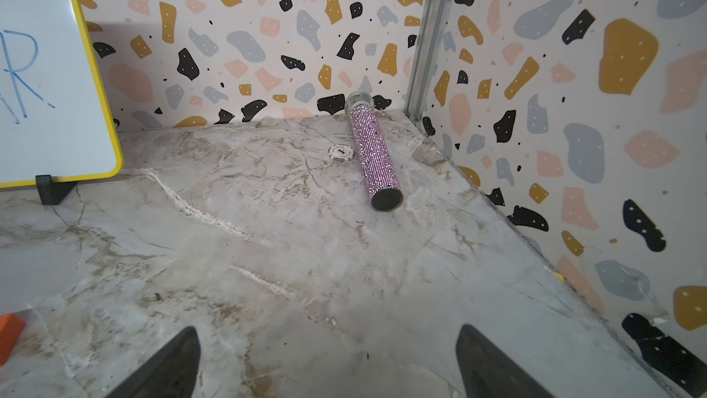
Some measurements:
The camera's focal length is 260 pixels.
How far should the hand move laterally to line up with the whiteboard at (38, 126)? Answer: left 0.316 meters
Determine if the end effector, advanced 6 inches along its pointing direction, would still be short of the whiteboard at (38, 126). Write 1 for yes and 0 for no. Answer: 1
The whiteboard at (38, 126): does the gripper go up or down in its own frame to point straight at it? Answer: up
